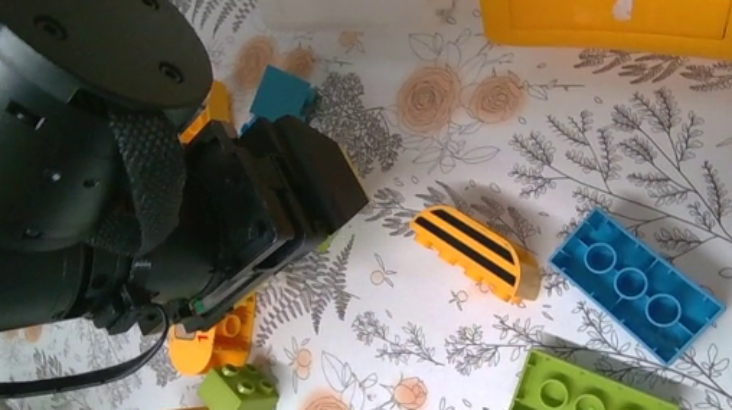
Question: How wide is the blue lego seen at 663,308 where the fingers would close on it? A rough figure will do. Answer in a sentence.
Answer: The width of the blue lego seen at 663,308 is 3 centimetres.

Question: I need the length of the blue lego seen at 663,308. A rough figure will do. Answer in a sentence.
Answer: The maximum extent of the blue lego seen at 663,308 is roughly 6 centimetres.

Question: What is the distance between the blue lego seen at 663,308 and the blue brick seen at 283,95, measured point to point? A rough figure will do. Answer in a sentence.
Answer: The straight-line distance between the blue lego seen at 663,308 and the blue brick seen at 283,95 is 24 centimetres.

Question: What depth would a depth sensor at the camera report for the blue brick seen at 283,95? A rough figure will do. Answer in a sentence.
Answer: Along the camera's viewing axis, the blue brick seen at 283,95 is 35 centimetres out.

